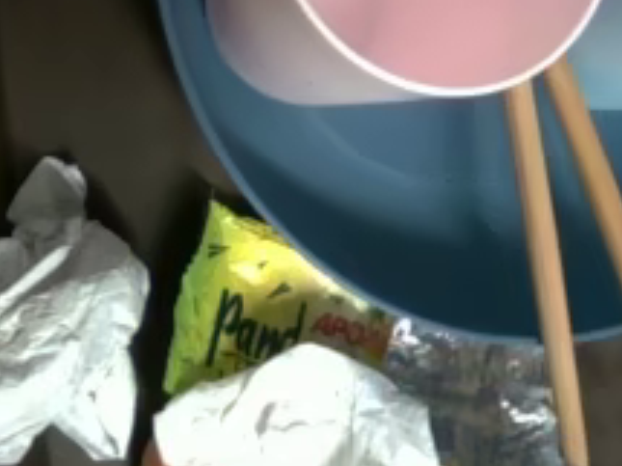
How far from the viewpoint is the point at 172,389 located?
235mm

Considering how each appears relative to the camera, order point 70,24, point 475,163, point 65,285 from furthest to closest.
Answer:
1. point 475,163
2. point 70,24
3. point 65,285

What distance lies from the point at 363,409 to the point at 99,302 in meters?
0.075

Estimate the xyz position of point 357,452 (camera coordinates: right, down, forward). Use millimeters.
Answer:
(11, 57, 246)

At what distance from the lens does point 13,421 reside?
215mm

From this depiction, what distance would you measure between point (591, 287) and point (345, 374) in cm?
7.6

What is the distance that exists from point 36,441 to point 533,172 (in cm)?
15.1

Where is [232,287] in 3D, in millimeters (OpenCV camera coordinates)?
(-22, 15, 263)

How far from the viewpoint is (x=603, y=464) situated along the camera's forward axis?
1.041 ft

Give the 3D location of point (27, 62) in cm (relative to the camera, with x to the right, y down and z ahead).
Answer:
(-7.8, -4.7, 25.5)

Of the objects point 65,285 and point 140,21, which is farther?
point 140,21

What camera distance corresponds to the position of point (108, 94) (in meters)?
0.262

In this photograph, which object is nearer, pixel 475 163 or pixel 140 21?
pixel 140 21

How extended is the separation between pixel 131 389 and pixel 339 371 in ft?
0.183

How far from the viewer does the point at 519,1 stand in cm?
21.9

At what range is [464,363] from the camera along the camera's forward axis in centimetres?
29.1

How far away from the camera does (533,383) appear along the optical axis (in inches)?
11.65

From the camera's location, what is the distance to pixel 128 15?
265mm

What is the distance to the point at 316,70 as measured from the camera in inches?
8.34

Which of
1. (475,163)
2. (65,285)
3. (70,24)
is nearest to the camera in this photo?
(65,285)

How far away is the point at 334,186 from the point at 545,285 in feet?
0.215

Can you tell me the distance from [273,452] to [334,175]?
0.275 feet

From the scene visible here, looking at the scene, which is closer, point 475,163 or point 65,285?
point 65,285
